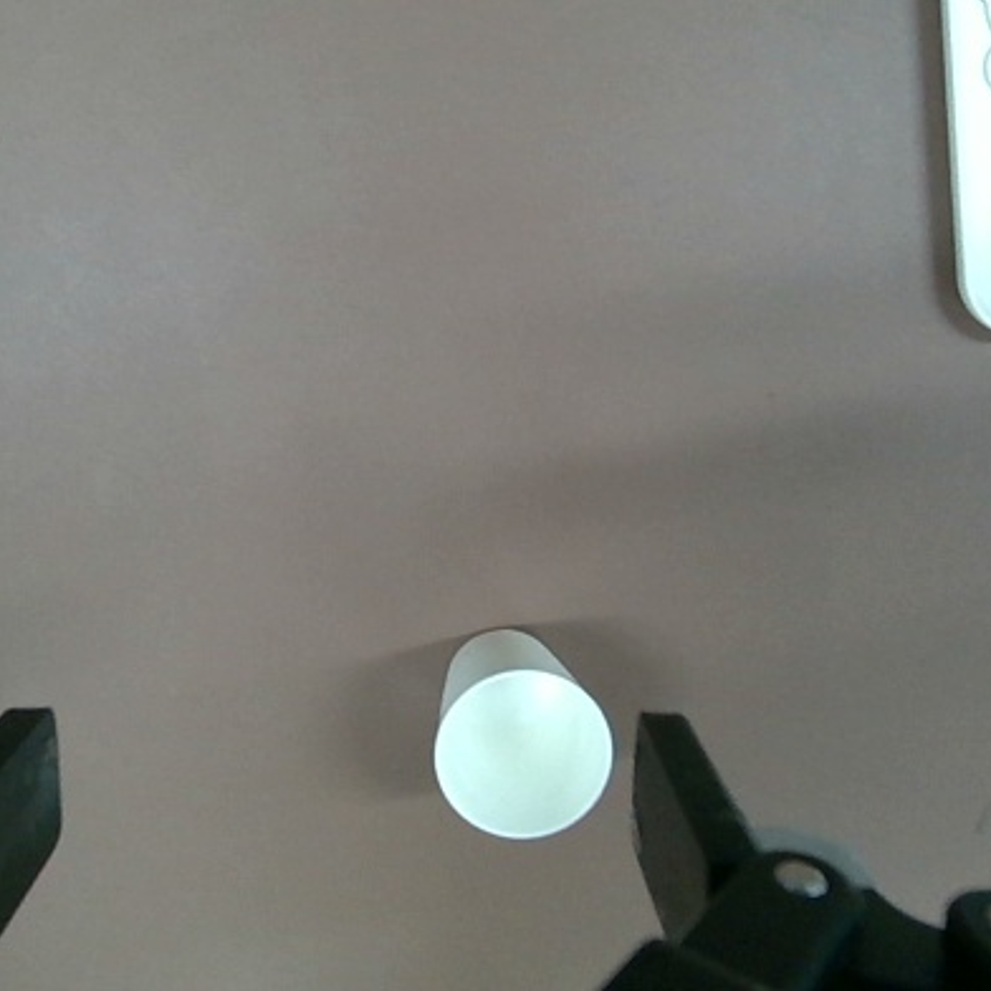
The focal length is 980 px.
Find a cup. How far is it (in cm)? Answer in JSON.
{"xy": [527, 739], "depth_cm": 41.7}
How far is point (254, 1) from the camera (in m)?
0.47
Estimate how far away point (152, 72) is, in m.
0.47
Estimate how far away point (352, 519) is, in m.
0.50
